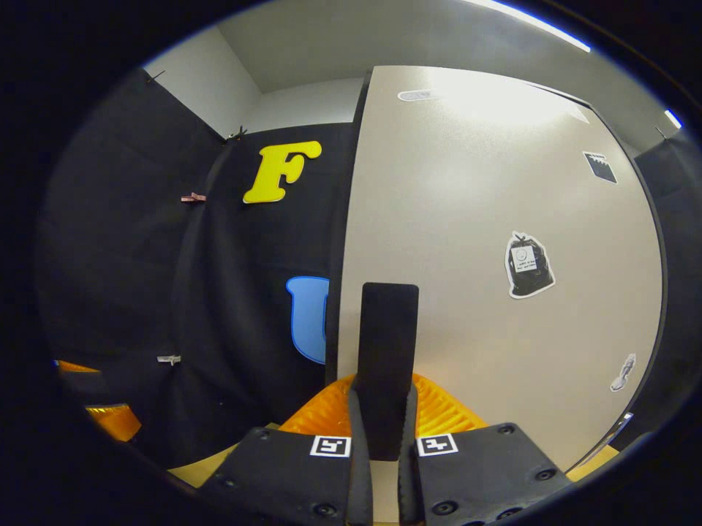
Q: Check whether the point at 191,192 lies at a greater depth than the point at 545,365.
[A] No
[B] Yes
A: B
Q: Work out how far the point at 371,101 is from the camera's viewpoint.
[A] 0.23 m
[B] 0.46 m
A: A
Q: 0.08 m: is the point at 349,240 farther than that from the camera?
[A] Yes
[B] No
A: A
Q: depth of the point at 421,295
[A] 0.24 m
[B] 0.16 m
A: B
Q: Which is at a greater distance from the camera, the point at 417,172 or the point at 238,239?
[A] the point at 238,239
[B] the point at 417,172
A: A
